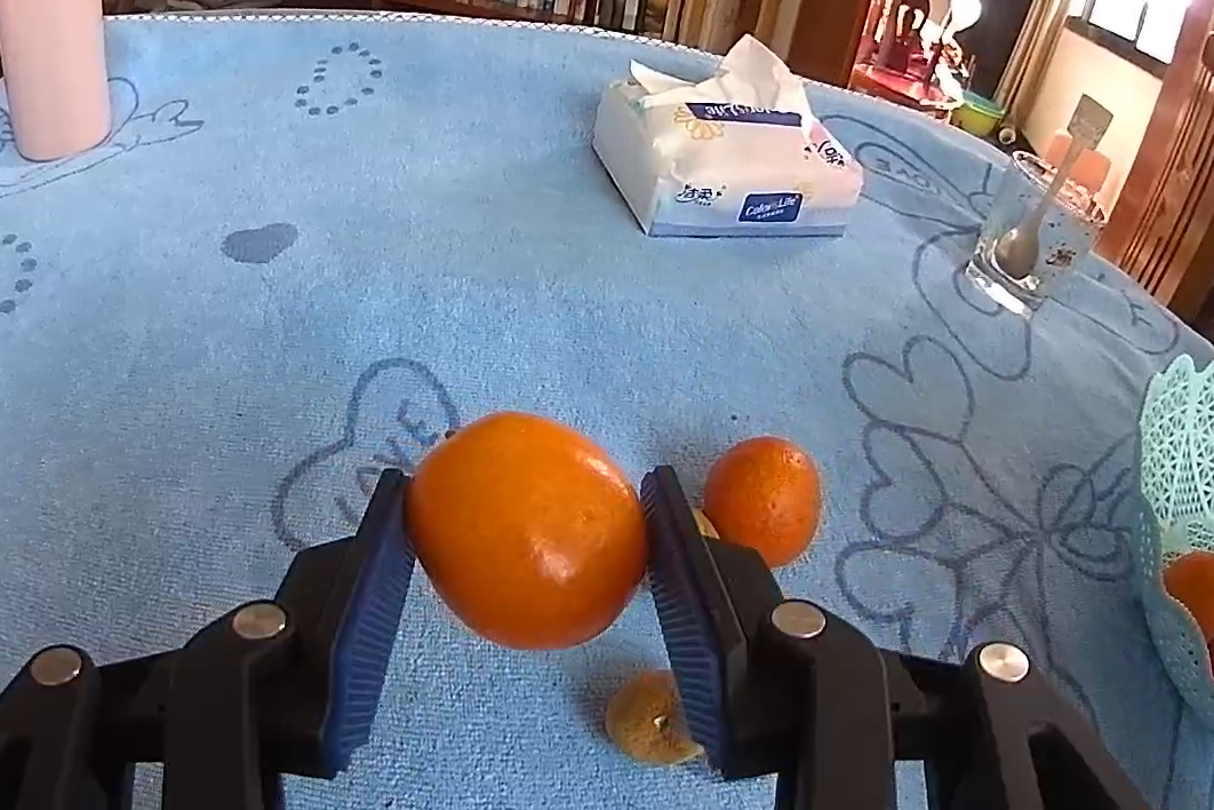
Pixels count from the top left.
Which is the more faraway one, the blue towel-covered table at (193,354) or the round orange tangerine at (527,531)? It would be the blue towel-covered table.
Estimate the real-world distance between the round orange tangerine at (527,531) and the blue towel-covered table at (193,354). Approximately 6.9 inches.
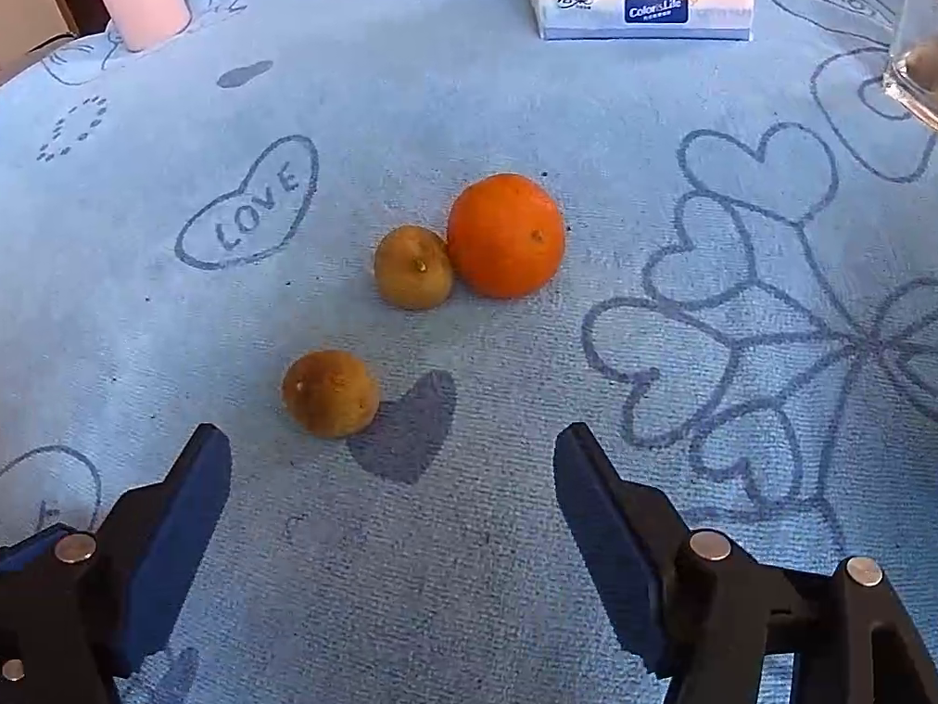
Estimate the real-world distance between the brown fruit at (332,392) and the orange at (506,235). Approximately 2.7 inches.
